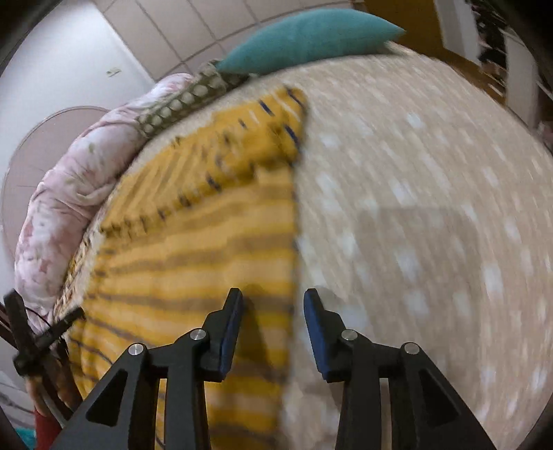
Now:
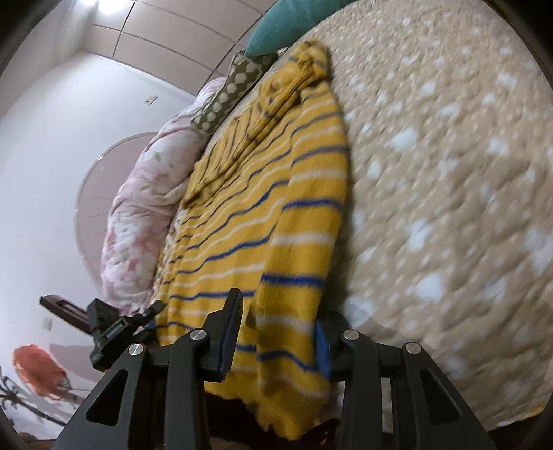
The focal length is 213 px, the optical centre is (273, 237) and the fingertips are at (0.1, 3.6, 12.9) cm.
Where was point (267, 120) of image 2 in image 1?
[209, 188]
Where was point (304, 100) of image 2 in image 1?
[258, 184]
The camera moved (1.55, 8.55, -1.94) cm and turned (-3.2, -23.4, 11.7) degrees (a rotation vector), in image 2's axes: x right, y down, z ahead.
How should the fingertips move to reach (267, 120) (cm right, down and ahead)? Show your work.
Same point in image 1: (209, 188)
Lens distortion: too large to triangulate
Depth by eye ≈ 23.4 cm
Right of the camera ≈ -0.7 cm
Down from the camera ≈ -14.5 cm
Offset = (right, down, depth) − fingertips = (-0.7, -14.5, 23.4) − (0.1, 3.6, 12.9) = (-0.8, -18.1, 10.5) cm
Between the fingers? no
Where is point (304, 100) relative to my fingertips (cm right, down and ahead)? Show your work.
Same point in image 1: (258, 184)
Lens distortion: too large to triangulate
Depth by eye ≈ 18.5 cm
Right of the camera ≈ 3.2 cm
Down from the camera ≈ -14.2 cm
Offset = (right, down, depth) − fingertips = (3.2, -14.2, 18.5) − (0.1, 3.6, 12.9) = (3.1, -17.8, 5.6) cm
Between the fingers? no
